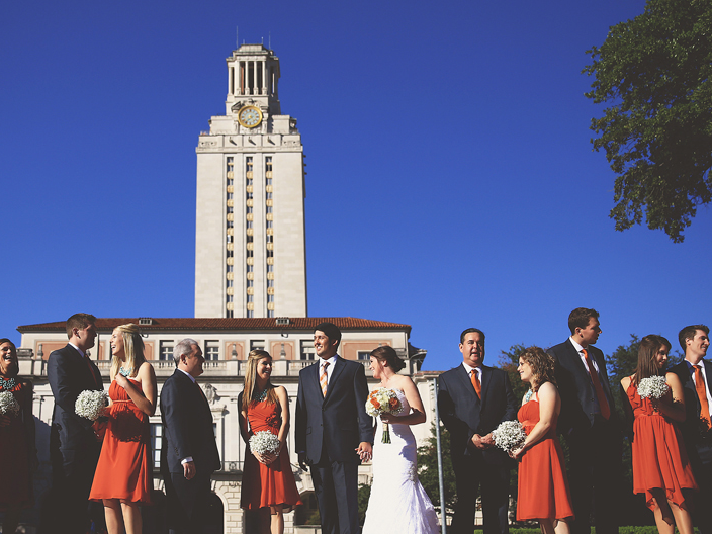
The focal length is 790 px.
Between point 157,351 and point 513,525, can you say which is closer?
point 513,525

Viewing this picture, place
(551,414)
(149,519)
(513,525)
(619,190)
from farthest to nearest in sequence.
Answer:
(149,519) → (513,525) → (619,190) → (551,414)

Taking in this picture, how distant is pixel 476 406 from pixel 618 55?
14876mm

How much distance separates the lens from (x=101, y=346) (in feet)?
196

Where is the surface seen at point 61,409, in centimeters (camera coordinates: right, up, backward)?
(-302, -145, -814)

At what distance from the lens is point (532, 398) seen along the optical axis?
8.26 m

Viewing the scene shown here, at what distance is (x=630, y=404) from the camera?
8729 mm

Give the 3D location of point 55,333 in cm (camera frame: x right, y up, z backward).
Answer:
(-2294, -505, -6065)

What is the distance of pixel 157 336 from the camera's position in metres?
61.9

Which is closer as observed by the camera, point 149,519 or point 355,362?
point 355,362

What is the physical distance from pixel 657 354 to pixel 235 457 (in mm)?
50029

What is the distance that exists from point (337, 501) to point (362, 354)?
5290 cm

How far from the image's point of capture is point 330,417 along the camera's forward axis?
27.6ft

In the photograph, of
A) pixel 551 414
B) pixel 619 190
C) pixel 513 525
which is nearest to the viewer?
pixel 551 414

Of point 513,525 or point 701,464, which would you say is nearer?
point 701,464

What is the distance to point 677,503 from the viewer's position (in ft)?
26.6

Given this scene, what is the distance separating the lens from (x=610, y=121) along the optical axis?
2160 cm

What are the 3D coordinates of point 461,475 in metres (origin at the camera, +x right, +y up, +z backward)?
(1.11, -2.19, -8.33)

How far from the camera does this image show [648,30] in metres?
20.1

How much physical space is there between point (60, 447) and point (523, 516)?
4666 millimetres

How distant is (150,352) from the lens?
6231 centimetres

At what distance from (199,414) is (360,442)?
1680mm

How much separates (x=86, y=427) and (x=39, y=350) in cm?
5593
